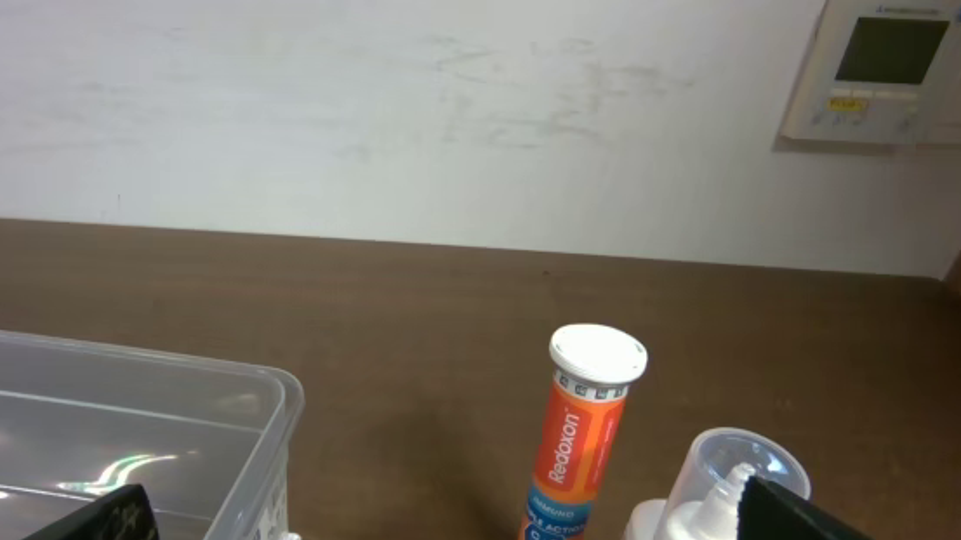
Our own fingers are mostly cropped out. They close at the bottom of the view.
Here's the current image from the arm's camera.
camera depth of the orange Redoxon tube located at (598, 355) (centimetres): 19.8
the orange Redoxon tube located at (598, 355) lateral side relative to the gripper: right
